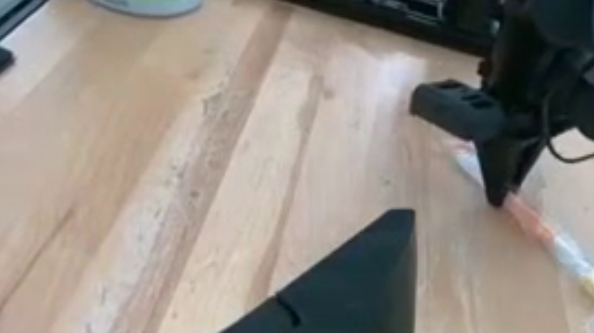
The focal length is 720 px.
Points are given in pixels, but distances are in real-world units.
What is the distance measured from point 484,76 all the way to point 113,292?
0.859ft

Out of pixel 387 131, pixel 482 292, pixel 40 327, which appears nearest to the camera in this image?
pixel 40 327

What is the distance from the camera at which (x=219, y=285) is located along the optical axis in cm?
41.1

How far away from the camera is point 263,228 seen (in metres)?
0.451

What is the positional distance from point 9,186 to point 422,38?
1.335 ft

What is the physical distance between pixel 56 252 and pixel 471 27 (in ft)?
1.486

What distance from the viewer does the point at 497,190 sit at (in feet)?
1.654

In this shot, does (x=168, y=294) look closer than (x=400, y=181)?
Yes

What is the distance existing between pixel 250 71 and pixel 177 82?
0.201ft

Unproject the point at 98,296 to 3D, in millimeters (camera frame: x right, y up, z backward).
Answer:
(-96, -64, -392)

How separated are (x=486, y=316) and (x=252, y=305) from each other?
13.9 centimetres

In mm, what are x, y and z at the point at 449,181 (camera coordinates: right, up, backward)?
(115, -12, -526)

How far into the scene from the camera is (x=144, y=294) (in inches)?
15.67

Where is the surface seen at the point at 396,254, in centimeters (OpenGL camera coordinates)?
(1.2, -1.1, -8.7)

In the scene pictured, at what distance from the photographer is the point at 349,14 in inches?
27.65

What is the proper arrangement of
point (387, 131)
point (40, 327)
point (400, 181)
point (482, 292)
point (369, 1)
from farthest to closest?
point (369, 1), point (387, 131), point (400, 181), point (482, 292), point (40, 327)

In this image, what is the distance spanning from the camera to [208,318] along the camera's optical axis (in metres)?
0.391

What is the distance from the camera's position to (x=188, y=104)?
0.538 m

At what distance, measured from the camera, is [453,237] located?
1.565ft

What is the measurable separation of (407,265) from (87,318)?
315 millimetres

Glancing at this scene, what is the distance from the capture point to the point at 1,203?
1.415ft

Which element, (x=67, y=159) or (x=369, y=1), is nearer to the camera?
(x=67, y=159)

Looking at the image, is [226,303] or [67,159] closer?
[226,303]
